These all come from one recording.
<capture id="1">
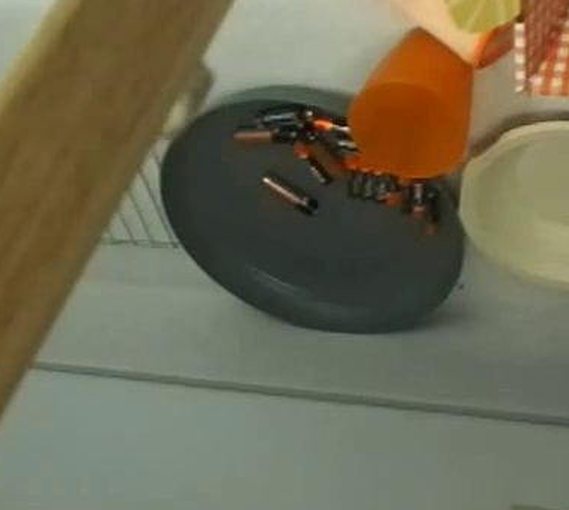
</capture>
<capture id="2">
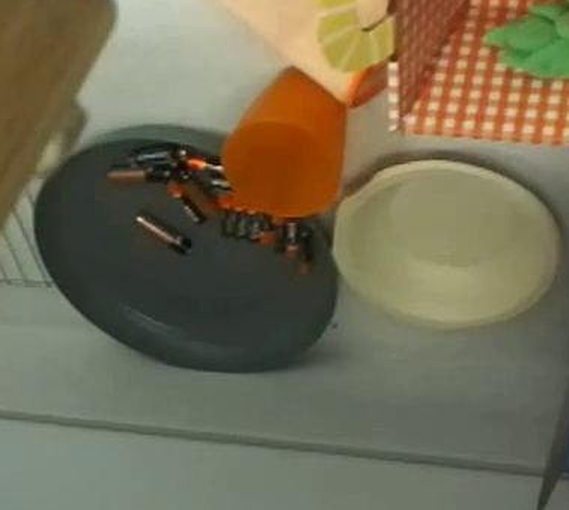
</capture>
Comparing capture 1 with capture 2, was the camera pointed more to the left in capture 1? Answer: yes
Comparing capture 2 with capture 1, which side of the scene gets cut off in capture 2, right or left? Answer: left
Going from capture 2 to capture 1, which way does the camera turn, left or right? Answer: left
